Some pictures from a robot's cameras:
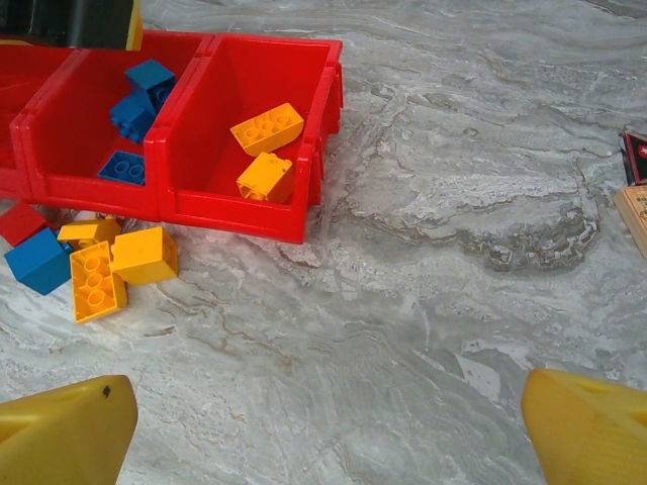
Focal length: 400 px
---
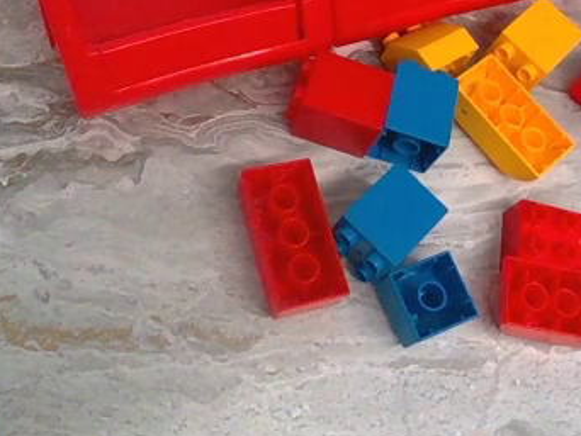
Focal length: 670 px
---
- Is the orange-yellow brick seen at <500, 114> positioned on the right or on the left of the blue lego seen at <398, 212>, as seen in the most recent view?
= right
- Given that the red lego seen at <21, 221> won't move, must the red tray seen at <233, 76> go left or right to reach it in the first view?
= left
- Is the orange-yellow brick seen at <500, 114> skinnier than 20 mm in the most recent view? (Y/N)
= N
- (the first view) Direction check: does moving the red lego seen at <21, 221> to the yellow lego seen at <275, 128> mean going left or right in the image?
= right
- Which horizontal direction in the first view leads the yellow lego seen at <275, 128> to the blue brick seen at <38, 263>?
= left
